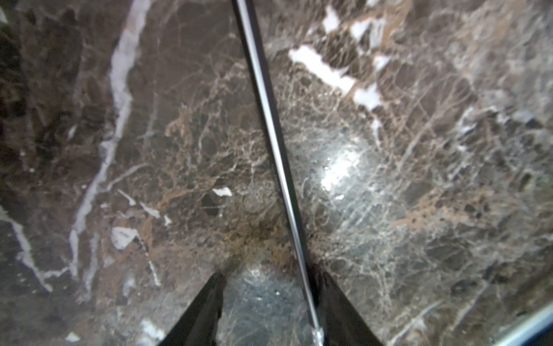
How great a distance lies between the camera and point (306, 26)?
0.07 metres

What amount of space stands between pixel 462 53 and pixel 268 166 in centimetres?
8.2

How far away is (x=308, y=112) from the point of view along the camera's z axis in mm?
77

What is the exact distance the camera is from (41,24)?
0.230 feet

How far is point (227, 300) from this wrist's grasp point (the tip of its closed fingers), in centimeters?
2.5

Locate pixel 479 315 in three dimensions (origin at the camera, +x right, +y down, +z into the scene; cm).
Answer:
(10.8, 6.8, 10.0)

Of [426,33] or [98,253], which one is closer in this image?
[426,33]

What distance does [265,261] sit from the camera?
9.4 cm

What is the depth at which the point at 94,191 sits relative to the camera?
86 mm

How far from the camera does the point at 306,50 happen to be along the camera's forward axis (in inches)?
2.80

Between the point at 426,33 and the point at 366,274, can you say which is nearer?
the point at 426,33

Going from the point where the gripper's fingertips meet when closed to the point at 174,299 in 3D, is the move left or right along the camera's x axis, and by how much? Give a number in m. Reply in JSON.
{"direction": "left", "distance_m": 0.049}

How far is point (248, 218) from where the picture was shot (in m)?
0.09

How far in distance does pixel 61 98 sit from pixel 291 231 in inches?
4.22

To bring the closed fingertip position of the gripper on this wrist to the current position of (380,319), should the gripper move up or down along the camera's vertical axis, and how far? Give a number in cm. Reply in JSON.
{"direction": "down", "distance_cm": 2.1}

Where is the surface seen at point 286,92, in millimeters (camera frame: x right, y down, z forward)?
(6, -29, 75)

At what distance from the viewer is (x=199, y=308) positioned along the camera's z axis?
0.231ft

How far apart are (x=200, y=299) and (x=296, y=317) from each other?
5.5cm

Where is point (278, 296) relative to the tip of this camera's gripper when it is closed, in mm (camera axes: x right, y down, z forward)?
(4, 8, 3)

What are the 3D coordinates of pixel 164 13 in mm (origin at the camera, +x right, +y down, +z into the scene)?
(-38, -53, 69)

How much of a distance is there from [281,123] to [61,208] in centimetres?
10.6

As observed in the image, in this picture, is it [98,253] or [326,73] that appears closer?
[326,73]

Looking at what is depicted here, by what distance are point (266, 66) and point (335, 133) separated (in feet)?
0.12

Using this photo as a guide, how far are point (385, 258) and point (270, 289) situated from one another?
0.189 ft

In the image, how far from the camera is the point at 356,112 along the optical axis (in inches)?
3.00
